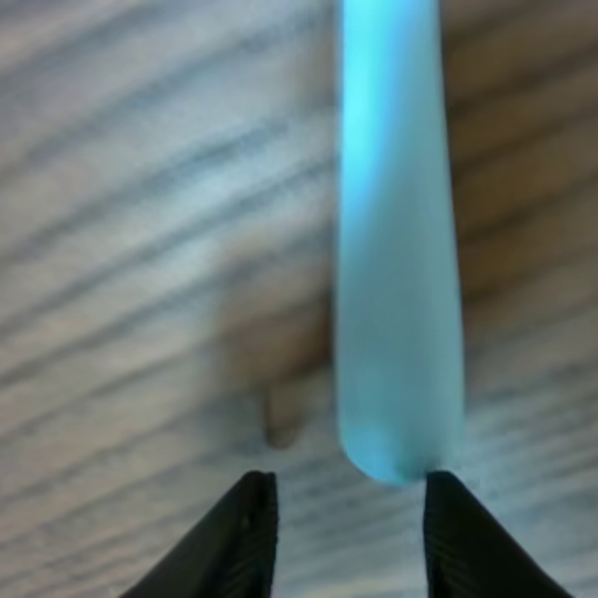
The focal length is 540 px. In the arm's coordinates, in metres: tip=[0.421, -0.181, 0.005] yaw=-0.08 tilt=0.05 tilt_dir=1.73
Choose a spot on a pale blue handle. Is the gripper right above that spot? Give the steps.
Pale blue handle: at (401, 376)
Spot straight below the gripper: (342, 459)
Gap right in the picture ~ 0.010 m
Gap up in the picture ~ 0.023 m
Picture right, in the arm's axes = (cos(yaw), sin(yaw)) = (cos(-0.08), sin(-0.08)) = (0.997, -0.080)
Picture up, in the arm's axes = (-sin(yaw), cos(yaw)) = (0.080, 0.997)
Move = gap right * picture right + gap up * picture up = 0.010 * (0.997, -0.080) + 0.023 * (0.080, 0.997) = (0.012, 0.022) m
Goal = tip + move = (0.421, -0.181) + (0.012, 0.022) = (0.433, -0.159) m
Distance to move = sqrt(0.012**2 + 0.022**2) = 0.025 m
Lined up (within 0.02 m)? 0.025 >= 0.02, so no
